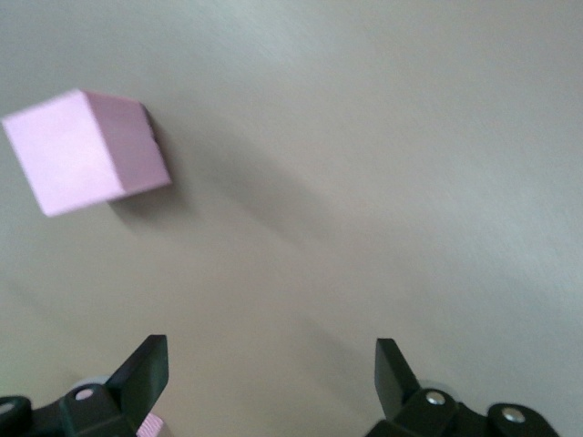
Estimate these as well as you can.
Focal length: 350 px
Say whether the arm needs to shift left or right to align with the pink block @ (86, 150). left
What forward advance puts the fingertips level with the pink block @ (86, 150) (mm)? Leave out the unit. 51
